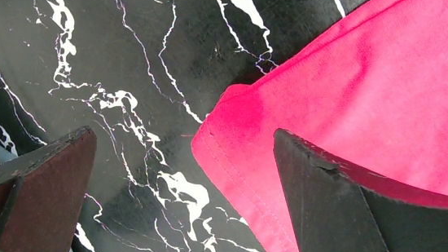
If the camera swivels sideways, in which direction, left or right, is the hemmed red cloth at pixel (x=363, y=92) lost before it is ever centred? Answer: left
Which half of the picture (right or left) would you mask so that the part of the hemmed red cloth at pixel (x=363, y=92) stays visible? Answer: left
